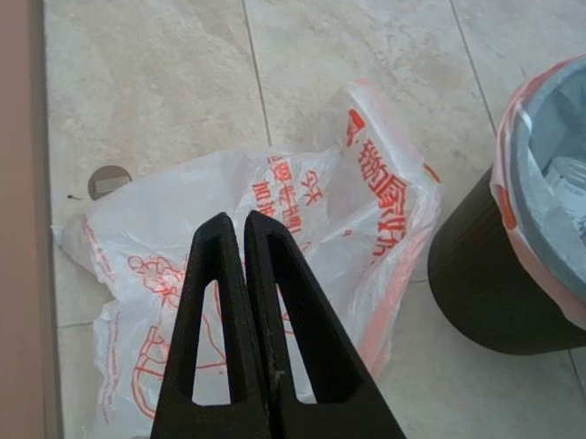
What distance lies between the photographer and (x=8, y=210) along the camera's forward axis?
555 millimetres

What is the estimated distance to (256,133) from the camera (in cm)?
80.9

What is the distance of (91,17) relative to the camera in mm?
841

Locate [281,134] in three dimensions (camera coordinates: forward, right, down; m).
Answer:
(0.815, -0.021, -0.117)

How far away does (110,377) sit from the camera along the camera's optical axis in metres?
0.560

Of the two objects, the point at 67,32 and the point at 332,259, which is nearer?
the point at 332,259

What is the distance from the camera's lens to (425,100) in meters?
0.868

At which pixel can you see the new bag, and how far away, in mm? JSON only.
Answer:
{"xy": [333, 205], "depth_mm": 649}

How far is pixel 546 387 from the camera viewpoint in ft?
2.402

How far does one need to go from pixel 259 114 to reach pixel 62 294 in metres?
0.370

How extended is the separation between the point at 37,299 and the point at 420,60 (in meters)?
0.637

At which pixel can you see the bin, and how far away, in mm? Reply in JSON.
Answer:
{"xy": [498, 293], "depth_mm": 610}

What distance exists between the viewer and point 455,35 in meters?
0.917

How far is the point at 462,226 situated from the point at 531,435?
0.269m

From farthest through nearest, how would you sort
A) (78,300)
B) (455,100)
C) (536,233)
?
(455,100)
(78,300)
(536,233)

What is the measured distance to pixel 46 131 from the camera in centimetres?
73.6

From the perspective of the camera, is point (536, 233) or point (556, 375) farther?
point (556, 375)

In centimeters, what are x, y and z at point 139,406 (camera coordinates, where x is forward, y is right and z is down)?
(54.7, -15.5, 18.8)

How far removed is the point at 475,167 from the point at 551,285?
359mm
